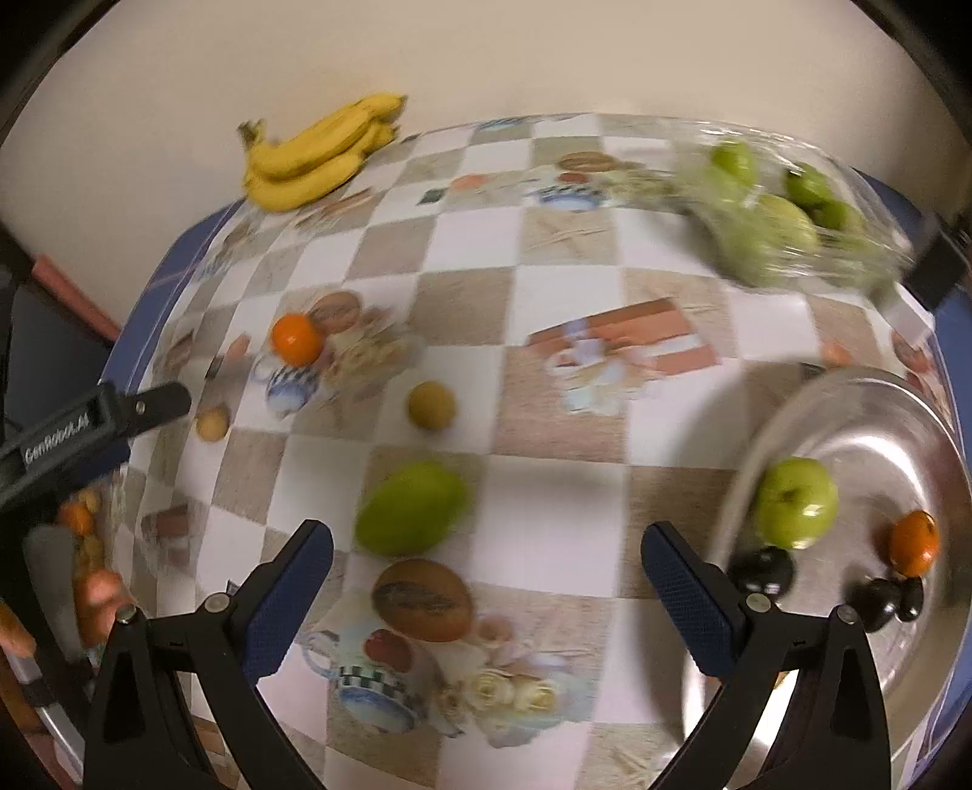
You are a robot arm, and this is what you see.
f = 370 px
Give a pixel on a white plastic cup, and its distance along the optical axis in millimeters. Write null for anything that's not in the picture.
null
Need depth of the green apple located at x=796, y=501 from the camera. Write null for anything that's not in the picture.
About 98 mm
Give a pixel on a green mango, and its distance along the optical axis in millimeters. Write null for anything that's not in the picture.
x=412, y=507, 147 mm
